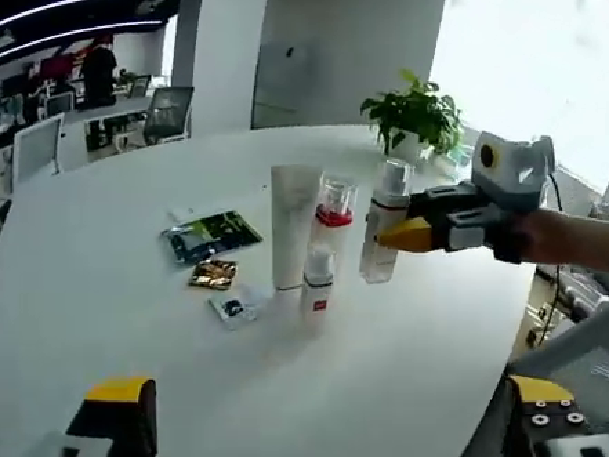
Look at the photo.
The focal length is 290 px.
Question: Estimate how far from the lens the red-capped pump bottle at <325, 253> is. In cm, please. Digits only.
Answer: 28.5

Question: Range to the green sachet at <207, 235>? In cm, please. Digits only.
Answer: 48.9

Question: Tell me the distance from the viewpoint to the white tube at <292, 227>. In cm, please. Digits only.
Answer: 31.3

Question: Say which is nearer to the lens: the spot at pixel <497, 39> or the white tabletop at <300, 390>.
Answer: white tabletop at <300, 390>

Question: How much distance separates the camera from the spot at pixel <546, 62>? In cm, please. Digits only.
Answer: 139.3

